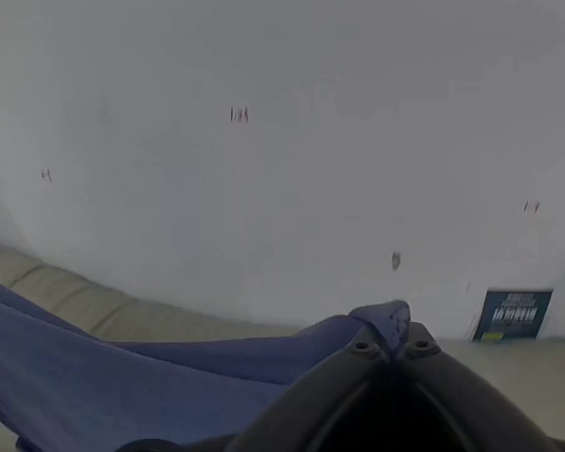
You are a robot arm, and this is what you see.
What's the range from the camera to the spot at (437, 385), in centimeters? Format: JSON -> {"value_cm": 7.3}
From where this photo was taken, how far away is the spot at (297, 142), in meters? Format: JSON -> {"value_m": 0.668}
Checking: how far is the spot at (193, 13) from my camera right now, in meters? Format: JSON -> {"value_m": 0.615}
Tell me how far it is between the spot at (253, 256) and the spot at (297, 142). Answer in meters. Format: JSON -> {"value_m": 0.282}
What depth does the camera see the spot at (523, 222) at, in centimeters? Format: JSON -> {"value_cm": 60.9}
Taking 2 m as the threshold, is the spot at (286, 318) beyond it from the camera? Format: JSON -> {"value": false}
